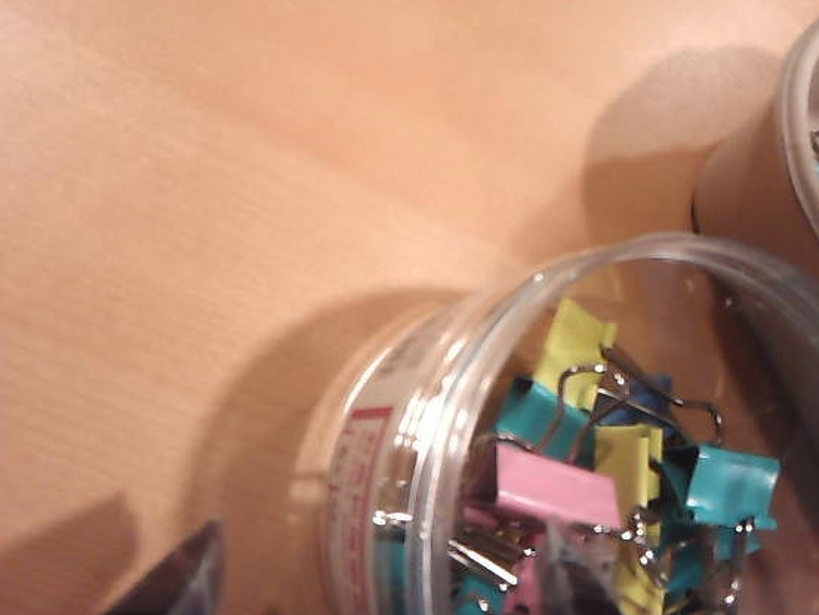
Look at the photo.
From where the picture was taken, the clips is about 12.6cm away.
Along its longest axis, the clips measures 2.7cm.
